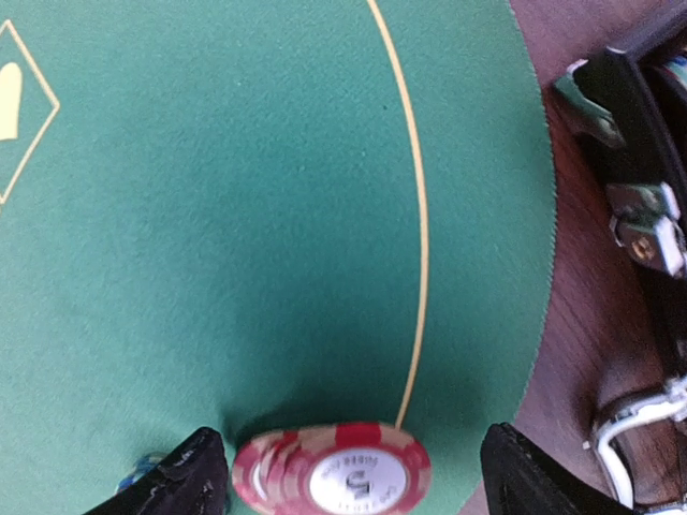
Q1. Are the camera and the spot at pixel [425, 312] separated by more than 19 centimeters?
A1. No.

Q2. Find a red chip. Give the pixel, then the depth in centimeters.
A2. [335, 470], 8 centimeters

